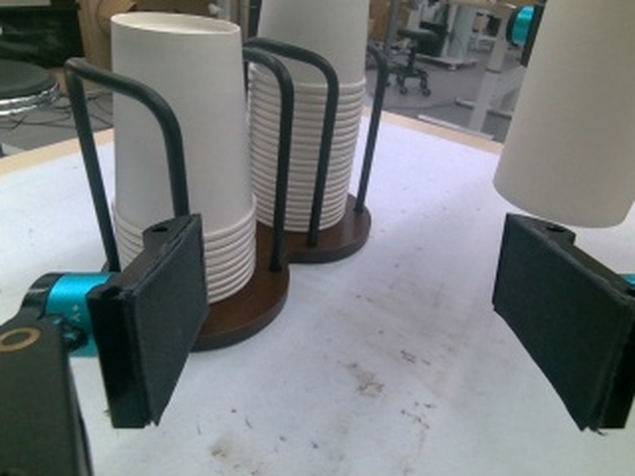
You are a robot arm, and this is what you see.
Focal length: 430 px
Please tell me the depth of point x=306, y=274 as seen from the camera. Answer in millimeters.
approx. 281 millimetres

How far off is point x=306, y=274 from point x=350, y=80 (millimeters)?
approx. 123 millimetres

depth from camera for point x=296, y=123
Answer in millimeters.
approx. 256 millimetres

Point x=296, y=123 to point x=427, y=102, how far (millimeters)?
approx. 3215 millimetres

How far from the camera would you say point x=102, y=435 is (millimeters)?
approx. 175 millimetres

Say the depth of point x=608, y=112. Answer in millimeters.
approx. 148 millimetres

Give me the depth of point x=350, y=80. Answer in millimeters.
approx. 257 millimetres

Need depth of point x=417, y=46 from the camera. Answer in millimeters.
approx. 3731 millimetres

